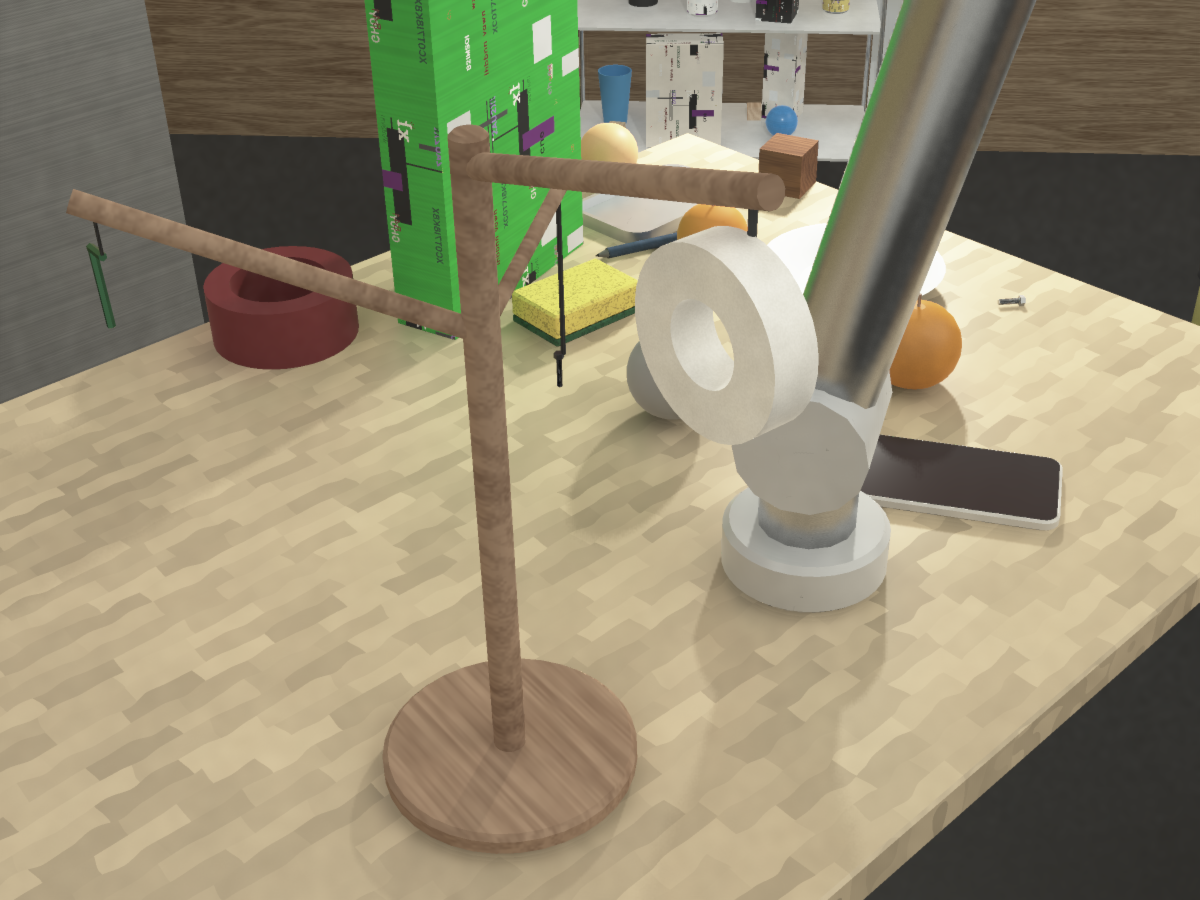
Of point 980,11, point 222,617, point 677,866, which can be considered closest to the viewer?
point 980,11

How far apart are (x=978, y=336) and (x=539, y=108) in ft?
1.284

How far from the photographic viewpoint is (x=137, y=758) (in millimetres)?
821

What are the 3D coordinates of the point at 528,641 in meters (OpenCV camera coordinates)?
(-0.042, 0.113, 0.896)

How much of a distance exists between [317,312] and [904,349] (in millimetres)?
439

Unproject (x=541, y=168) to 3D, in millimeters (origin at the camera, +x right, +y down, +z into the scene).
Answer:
(-22, -106, 570)

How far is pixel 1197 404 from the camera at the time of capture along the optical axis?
3.605 ft

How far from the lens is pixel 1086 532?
974 millimetres

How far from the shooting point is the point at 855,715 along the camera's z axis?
84.0 cm

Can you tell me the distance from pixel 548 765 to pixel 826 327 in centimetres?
27.8

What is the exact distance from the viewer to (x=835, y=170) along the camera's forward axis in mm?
3687

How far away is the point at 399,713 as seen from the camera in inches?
32.60

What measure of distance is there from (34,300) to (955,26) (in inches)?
80.64

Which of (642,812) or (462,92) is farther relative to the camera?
(462,92)

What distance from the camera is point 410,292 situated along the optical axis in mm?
1193

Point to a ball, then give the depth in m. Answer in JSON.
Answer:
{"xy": [609, 144], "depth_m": 1.398}

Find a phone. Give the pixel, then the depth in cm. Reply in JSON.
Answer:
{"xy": [965, 482], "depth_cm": 100.8}

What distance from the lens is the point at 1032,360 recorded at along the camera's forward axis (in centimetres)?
115.4

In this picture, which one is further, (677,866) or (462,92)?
(462,92)
